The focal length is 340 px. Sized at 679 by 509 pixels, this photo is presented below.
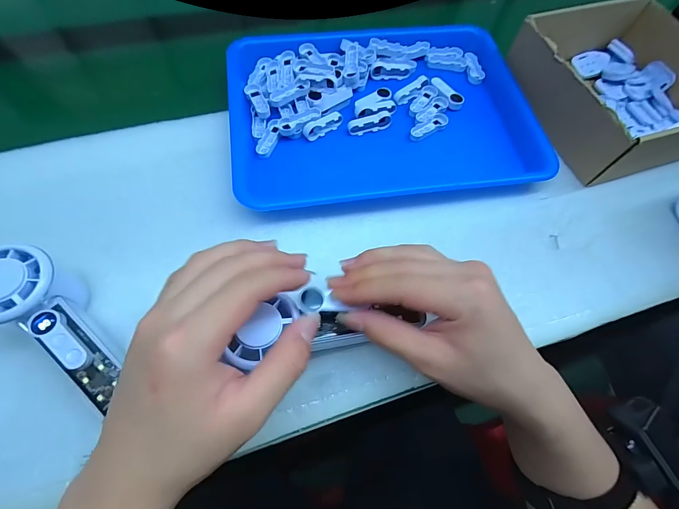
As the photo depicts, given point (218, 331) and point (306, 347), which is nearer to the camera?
point (218, 331)

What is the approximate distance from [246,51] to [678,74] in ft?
1.74

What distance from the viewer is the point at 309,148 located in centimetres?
37.4

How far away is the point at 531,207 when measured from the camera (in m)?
0.36

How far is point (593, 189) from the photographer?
369 millimetres

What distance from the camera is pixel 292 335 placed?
0.624 feet

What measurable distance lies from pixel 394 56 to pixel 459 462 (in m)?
0.50

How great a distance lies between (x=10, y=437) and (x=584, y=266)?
0.51 metres

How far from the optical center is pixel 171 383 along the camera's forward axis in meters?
0.15

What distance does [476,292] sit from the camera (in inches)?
7.66

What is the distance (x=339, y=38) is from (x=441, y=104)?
0.506 ft

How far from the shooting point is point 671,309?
45.0 centimetres

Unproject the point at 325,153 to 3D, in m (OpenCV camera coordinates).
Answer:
(-0.016, -0.113, 0.377)

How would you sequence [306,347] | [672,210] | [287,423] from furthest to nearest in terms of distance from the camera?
[672,210] → [287,423] → [306,347]

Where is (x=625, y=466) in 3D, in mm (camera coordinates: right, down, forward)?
(200, 148, 236)

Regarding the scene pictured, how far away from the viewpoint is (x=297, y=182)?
359mm

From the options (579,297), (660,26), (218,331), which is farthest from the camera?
(660,26)

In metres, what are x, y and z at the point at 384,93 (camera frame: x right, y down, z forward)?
(0.053, -0.191, 0.401)

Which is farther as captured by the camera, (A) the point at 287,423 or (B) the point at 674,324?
(B) the point at 674,324

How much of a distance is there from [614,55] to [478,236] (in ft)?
1.19

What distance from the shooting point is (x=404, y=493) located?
1.291 feet

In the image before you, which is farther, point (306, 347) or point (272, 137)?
point (272, 137)

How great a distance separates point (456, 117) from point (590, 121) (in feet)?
0.43
